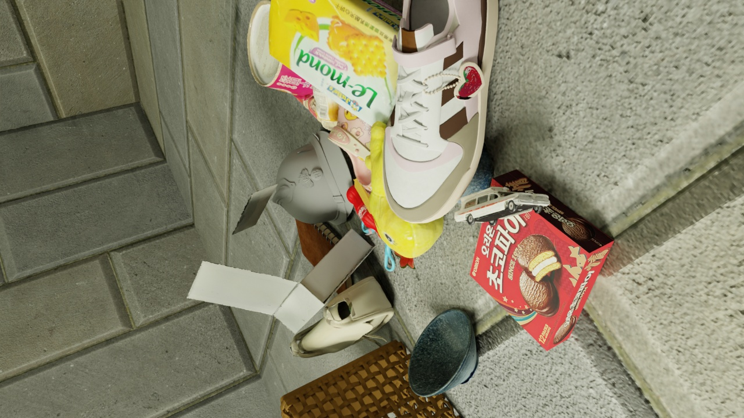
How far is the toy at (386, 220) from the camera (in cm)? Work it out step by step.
Opposite edges: (371, 127), (439, 238)
Physical size ~ 17.6 cm
Size in the image = sqrt((439 - 371)**2 + (238 - 127)**2) = 130 px
Focal length ~ 530 px
Depth = focal length * physical size / size in the image = 530 * 17.6 / 130 = 71.8 cm
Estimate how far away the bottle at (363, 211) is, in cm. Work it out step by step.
Opposite edges: (349, 187), (376, 232)
Physical size ~ 8.8 cm
Size in the image = sqrt((376 - 349)**2 + (232 - 187)**2) = 52 px
Depth = focal length * physical size / size in the image = 530 * 8.8 / 52 = 89.7 cm
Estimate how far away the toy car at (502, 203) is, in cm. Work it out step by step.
Opposite edges: (455, 221), (547, 195)
Physical size ~ 9.9 cm
Size in the image = sqrt((547 - 455)**2 + (221 - 195)**2) = 96 px
Depth = focal length * physical size / size in the image = 530 * 9.9 / 96 = 54.7 cm
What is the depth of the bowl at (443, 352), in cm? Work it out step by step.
Opposite edges: (443, 311), (443, 392)
Physical size ~ 11.8 cm
Size in the image = 392 - 311 = 81 px
Depth = focal length * physical size / size in the image = 530 * 11.8 / 81 = 77.2 cm
